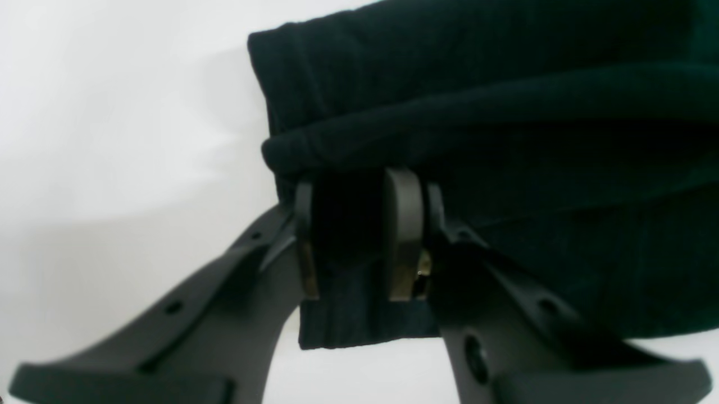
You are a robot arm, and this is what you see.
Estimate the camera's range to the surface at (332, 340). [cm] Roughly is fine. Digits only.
13

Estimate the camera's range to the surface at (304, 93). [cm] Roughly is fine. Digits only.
11

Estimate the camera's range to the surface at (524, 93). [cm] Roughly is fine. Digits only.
10

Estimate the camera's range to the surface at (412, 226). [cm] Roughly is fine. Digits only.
9

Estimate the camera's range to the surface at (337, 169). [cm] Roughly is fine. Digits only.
11

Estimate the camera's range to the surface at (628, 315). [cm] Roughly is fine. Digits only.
13

